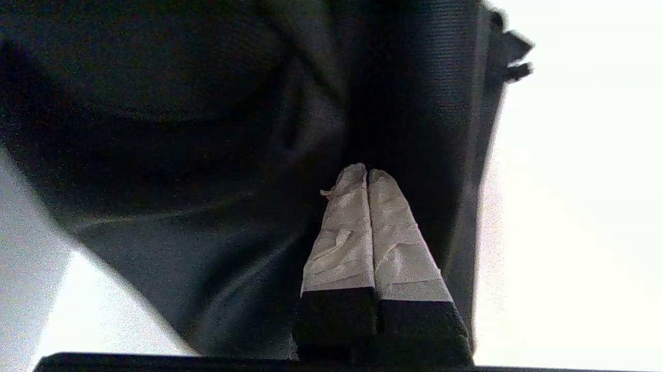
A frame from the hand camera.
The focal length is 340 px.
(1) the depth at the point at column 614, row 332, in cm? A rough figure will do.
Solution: Approximately 28 centimeters.
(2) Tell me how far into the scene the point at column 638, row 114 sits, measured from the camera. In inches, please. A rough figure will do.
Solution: Approximately 15 inches.
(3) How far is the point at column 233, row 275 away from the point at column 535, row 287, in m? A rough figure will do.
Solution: Approximately 0.25 meters.
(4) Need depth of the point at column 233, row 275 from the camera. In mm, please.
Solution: Approximately 138 millimeters.
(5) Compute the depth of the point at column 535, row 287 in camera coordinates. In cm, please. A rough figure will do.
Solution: Approximately 27 centimeters.
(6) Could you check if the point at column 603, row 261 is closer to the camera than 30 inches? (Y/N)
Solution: Y.
